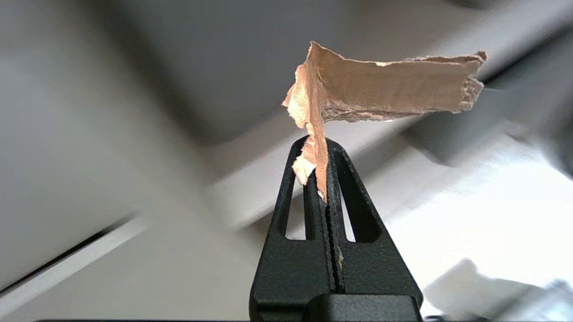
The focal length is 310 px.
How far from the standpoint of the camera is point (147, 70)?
11.00 inches

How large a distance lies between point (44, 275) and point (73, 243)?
0.102ft

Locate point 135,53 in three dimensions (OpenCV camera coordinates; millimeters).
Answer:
(-127, -91, 263)

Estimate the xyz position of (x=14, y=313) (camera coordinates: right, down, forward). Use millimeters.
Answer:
(-192, 108, 221)

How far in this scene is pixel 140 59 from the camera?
0.883 feet

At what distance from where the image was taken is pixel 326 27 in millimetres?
371

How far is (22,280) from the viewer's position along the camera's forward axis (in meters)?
0.212

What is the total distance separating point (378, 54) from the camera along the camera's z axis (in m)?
0.462

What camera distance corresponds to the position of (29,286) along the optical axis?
0.215 metres

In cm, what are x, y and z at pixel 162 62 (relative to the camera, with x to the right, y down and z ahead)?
(-11.2, -8.9, 28.2)

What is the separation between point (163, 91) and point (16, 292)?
0.629 ft

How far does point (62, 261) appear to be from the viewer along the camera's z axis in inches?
8.59

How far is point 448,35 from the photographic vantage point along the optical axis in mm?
468

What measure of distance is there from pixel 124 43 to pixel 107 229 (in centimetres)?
14.8

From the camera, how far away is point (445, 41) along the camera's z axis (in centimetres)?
46.1
